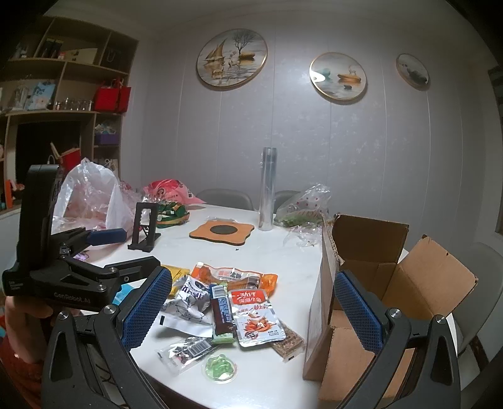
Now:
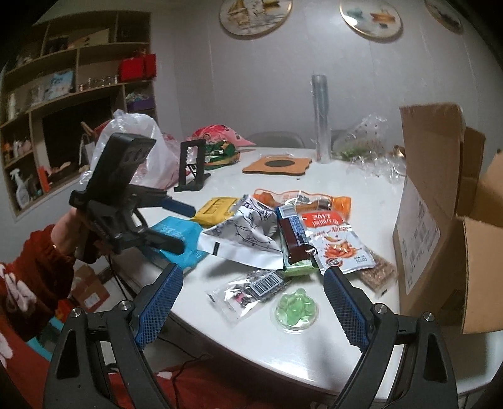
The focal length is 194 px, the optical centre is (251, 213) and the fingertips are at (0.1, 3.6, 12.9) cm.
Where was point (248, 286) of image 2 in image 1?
[186, 349]
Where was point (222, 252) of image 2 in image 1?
[166, 323]
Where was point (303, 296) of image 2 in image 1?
[223, 359]
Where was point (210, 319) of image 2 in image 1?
[159, 370]
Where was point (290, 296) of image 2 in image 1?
[214, 358]
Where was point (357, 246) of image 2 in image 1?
[273, 322]
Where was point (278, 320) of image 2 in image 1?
[206, 374]
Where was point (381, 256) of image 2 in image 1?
[292, 330]
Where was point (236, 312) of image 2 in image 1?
[177, 366]
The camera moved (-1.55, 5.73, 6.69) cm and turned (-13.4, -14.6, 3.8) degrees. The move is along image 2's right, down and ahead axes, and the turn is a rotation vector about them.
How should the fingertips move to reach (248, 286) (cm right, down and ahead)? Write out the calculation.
Same point in image 1: (186, 349)
Lens distortion: too large to triangulate
Estimated depth: about 17.5 cm
Right of the camera: about -0.2 cm
Down from the camera: about 7.0 cm
From the fingertips = (right, down, depth) - fingertips = (-0.2, 7.0, 17.5) - (0.1, 3.6, 12.9) = (-0.3, 3.4, 4.6) cm
Between the fingers? no
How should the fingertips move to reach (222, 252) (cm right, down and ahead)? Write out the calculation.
Same point in image 1: (166, 323)
Lens distortion: too large to triangulate
Estimated depth: about 19.8 cm
Right of the camera: about -3.1 cm
Down from the camera: about 4.1 cm
From the fingertips = (right, down, depth) - fingertips = (-3.1, 4.1, 19.8) - (0.1, 3.6, 12.9) = (-3.2, 0.5, 6.9) cm
Between the fingers? no
